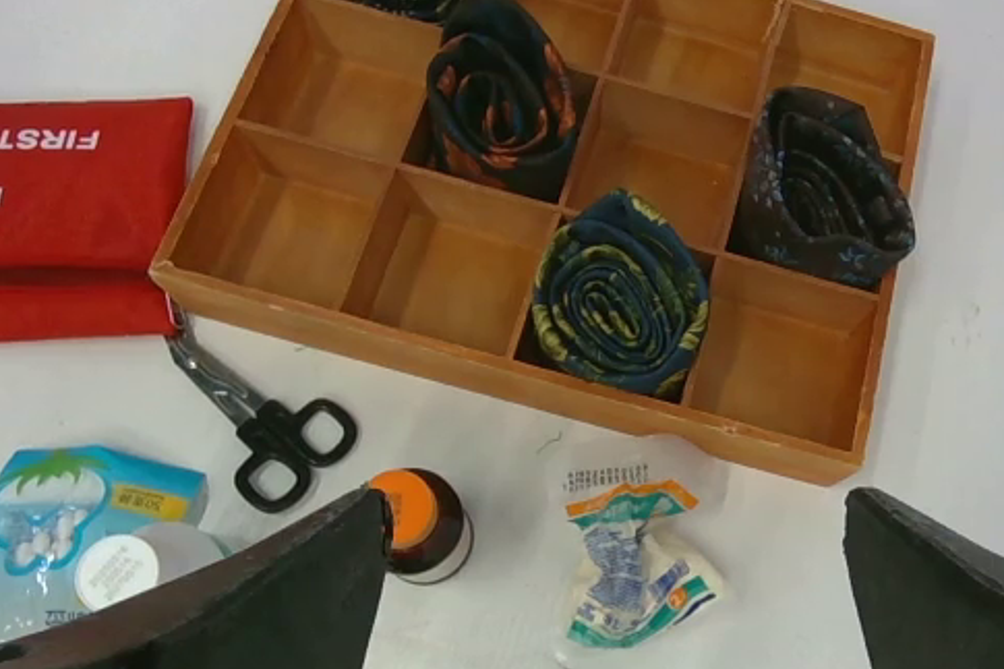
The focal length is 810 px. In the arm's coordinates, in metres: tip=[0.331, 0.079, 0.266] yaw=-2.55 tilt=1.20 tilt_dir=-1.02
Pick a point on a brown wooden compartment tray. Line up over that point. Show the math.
Brown wooden compartment tray: at (319, 235)
Going straight down, the gripper lands at: (567, 605)
Offset right in the picture ≈ -0.135 m
Offset up in the picture ≈ 0.191 m
Picture right, in the arm's axes = (cos(yaw), sin(yaw)) = (cos(-2.55), sin(-2.55)) = (-0.830, -0.558)
Picture up, in the arm's axes = (-sin(yaw), cos(yaw)) = (0.558, -0.830)
Move = offset right · picture right + offset up · picture up = -0.135 · (-0.830, -0.558) + 0.191 · (0.558, -0.830) = (0.219, -0.083) m
New position = tip + move = (0.331, 0.079) + (0.219, -0.083) = (0.550, -0.004) m
Length of the move = √(0.219² + (-0.083)²) = 0.234 m
Lined up already (within 0.02 m)? 0.234 ≥ 0.02, so no
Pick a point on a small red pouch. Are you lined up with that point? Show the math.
Small red pouch: at (71, 183)
Going straight down, the gripper lands at: (567, 605)
Offset right in the picture ≈ -0.253 m
Offset up in the picture ≈ 0.203 m
Picture right, in the arm's axes = (cos(yaw), sin(yaw)) = (cos(-2.55), sin(-2.55)) = (-0.830, -0.558)
Picture up, in the arm's axes = (-sin(yaw), cos(yaw)) = (0.558, -0.830)
Move = offset right · picture right + offset up · picture up = -0.253 · (-0.830, -0.558) + 0.203 · (0.558, -0.830) = (0.323, -0.027) m
New position = tip + move = (0.331, 0.079) + (0.323, -0.027) = (0.654, 0.052) m
Length of the move = √(0.323² + (-0.027)²) = 0.324 m
Lined up (within 0.02 m)? 0.324 ≥ 0.02, so no
